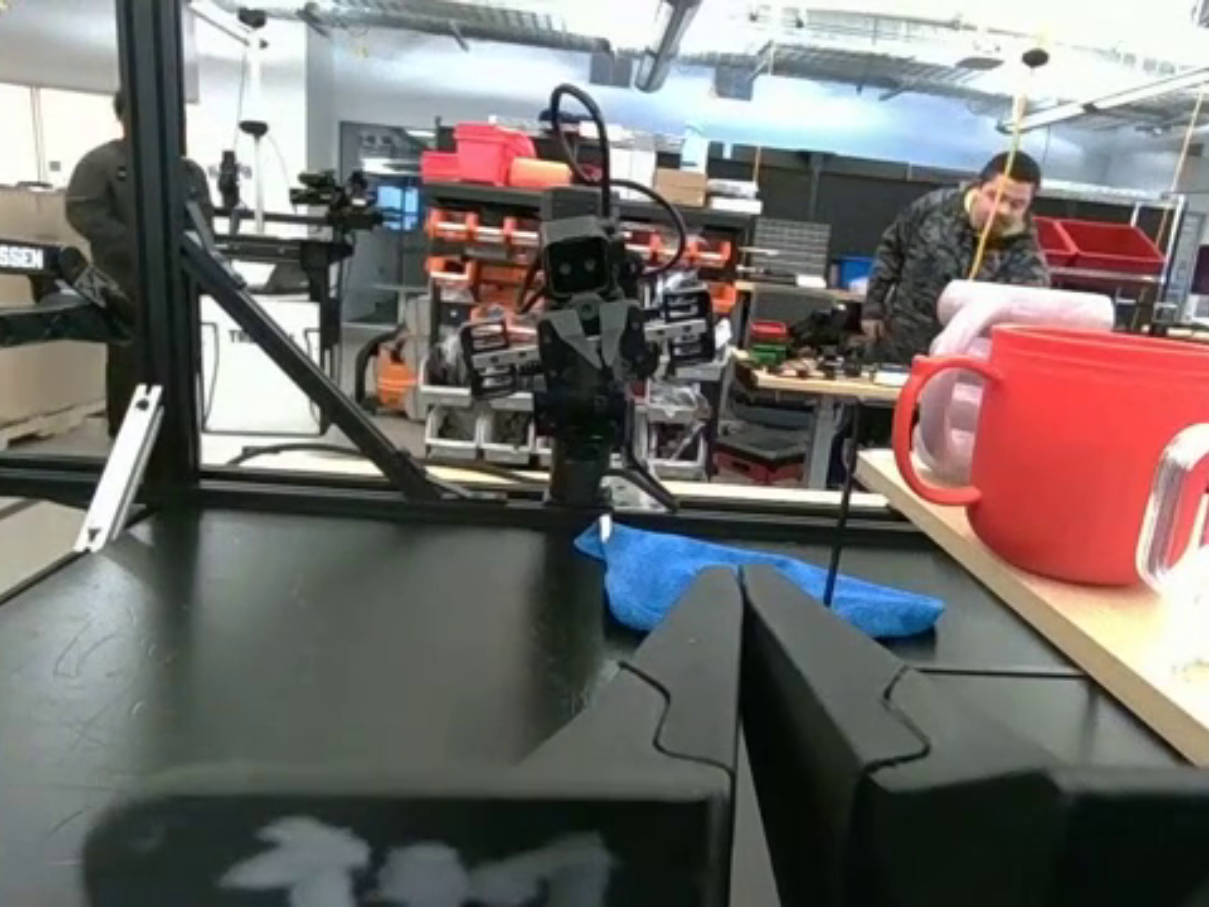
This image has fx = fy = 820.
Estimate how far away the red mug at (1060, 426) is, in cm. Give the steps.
True span ~ 9.4 cm
Opposite edges: (1036, 573), (1076, 332)
Apparent span = sqrt((1076 - 1036)**2 + (573 - 332)**2) = 244 px
Depth = focal length * true span / apparent span = 820 * 9.4 / 244 = 31.6 cm
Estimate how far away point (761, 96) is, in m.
4.857
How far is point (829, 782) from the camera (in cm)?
6.3
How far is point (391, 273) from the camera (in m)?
3.612
